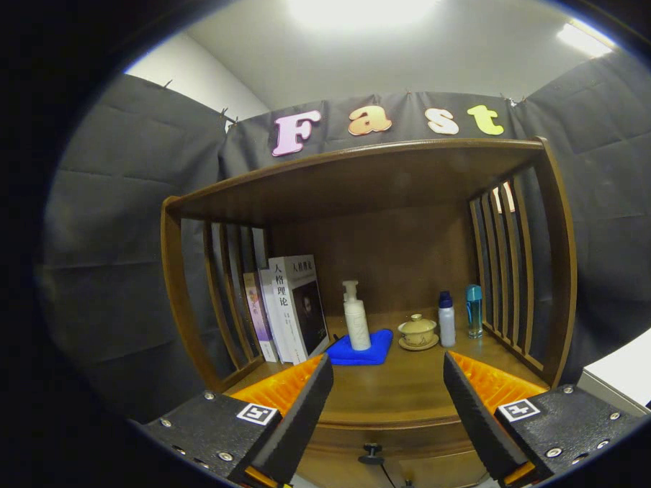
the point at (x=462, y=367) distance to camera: 0.101 m
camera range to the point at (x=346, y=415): 0.256 m
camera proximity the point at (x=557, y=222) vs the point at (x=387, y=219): the point at (x=557, y=222)
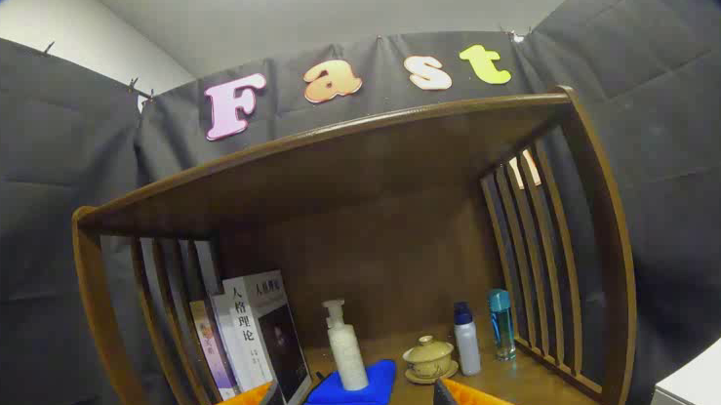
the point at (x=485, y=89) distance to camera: 1.097 m
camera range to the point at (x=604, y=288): 0.238 m
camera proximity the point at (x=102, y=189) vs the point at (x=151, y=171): the point at (x=102, y=189)
